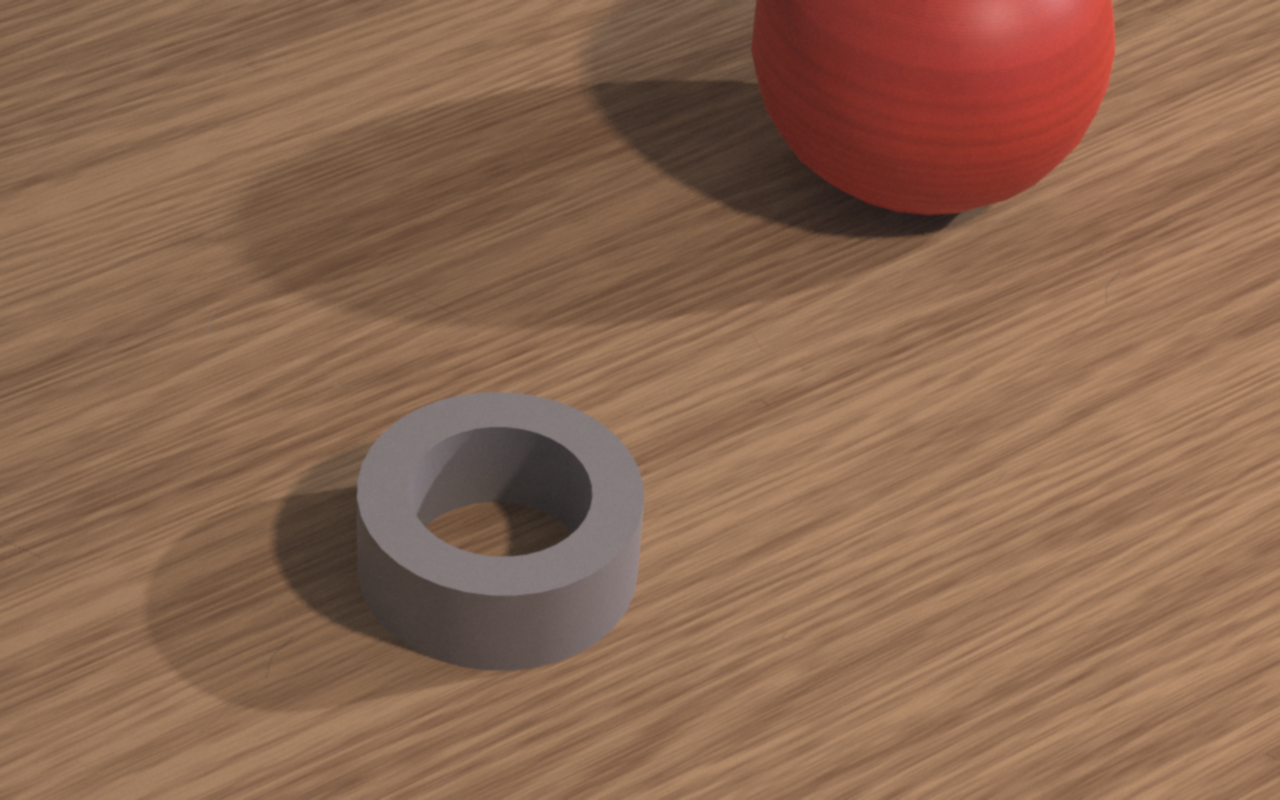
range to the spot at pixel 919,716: 53.3 cm
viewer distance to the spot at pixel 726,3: 68.1 cm
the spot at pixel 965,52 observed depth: 58.5 cm
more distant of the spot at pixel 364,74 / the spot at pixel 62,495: The spot at pixel 364,74
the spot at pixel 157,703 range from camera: 52.5 cm
